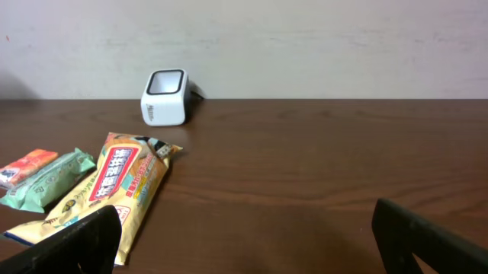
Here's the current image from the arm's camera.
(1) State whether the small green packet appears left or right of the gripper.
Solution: left
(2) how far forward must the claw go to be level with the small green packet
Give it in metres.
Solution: 0.19
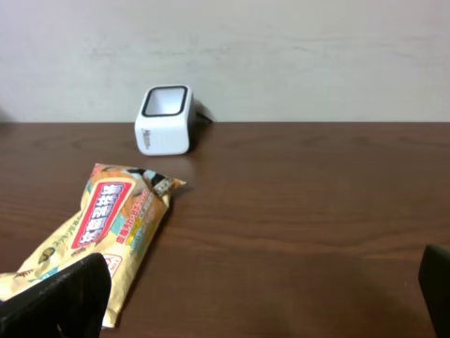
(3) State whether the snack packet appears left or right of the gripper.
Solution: left
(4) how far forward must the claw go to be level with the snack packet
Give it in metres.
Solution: 0.18
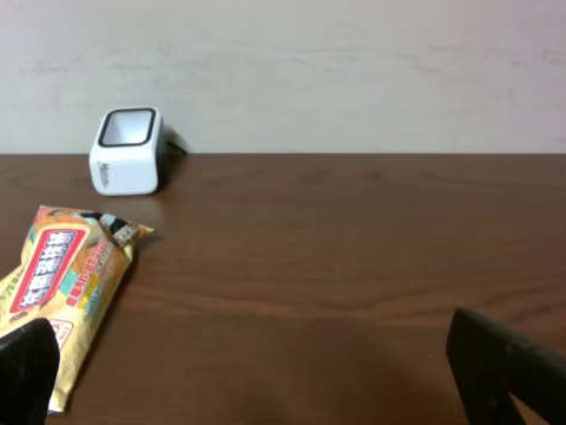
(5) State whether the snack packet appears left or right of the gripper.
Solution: left
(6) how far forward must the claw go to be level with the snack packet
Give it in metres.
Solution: 0.18
